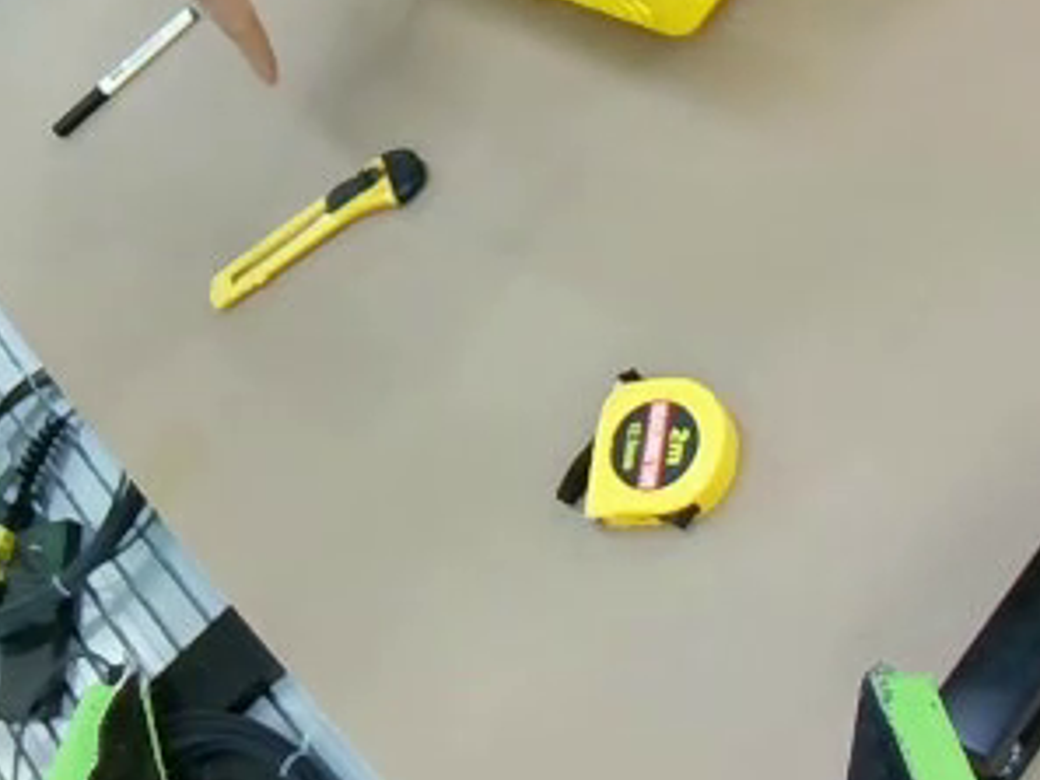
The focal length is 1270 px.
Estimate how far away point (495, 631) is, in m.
0.525
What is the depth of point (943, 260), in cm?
49.7
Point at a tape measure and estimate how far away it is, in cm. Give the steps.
Location: (656, 463)
Endpoints: (623, 527), (700, 382)
Size in pixels = √((700 - 623)² + (527 - 382)²) = 164 px
Actual size ≈ 6.6 cm
Depth = focal length · actual size / size in pixels = 1270 · 6.6 / 164 = 51.1 cm
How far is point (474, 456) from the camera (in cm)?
57.3
